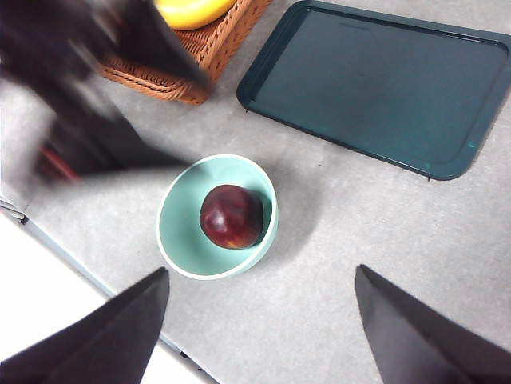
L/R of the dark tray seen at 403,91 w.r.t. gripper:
right
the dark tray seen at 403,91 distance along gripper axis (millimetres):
274
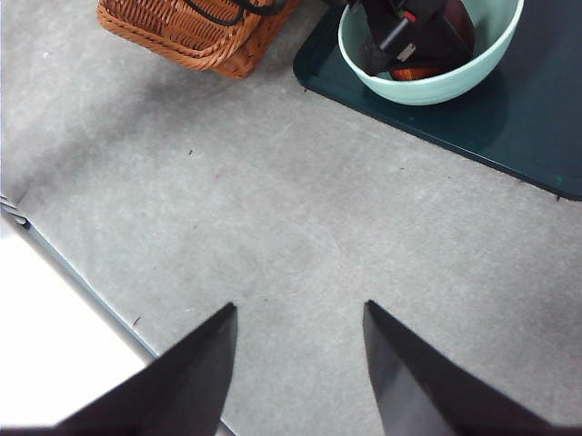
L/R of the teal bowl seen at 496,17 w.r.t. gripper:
right
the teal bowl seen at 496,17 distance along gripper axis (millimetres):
213
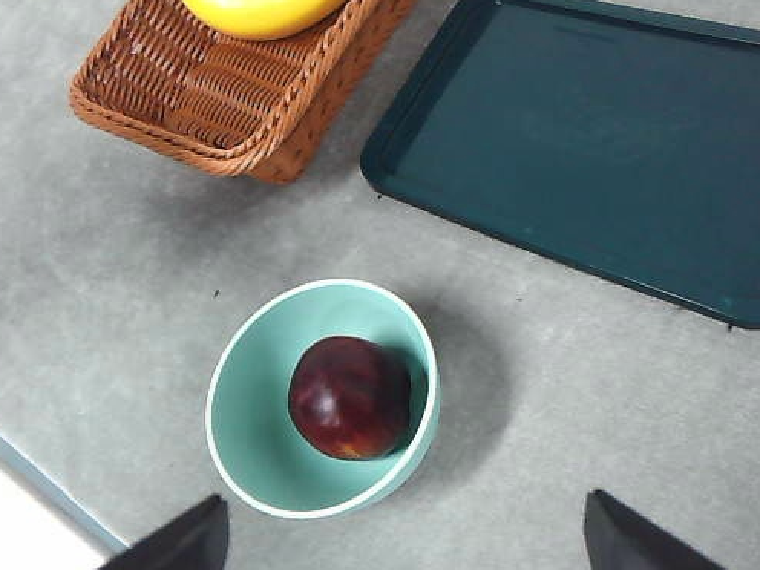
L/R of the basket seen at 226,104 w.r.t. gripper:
left
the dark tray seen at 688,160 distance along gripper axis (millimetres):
272
